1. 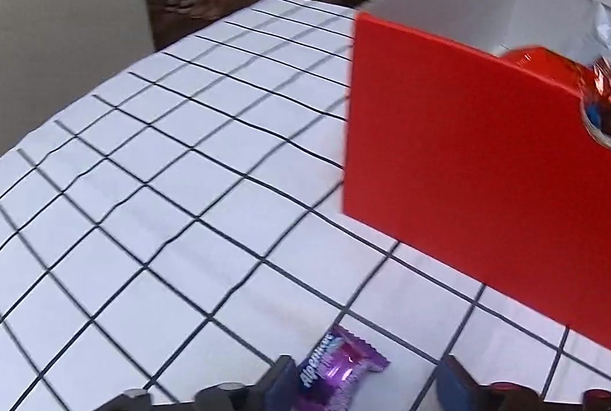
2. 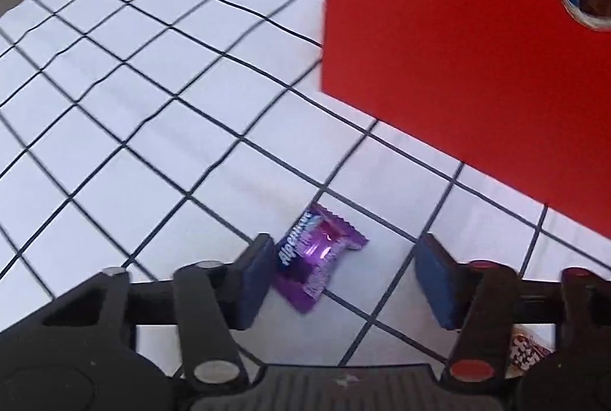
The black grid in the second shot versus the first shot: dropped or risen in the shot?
risen

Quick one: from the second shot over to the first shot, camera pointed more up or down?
up

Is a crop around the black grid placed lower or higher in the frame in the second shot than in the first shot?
higher

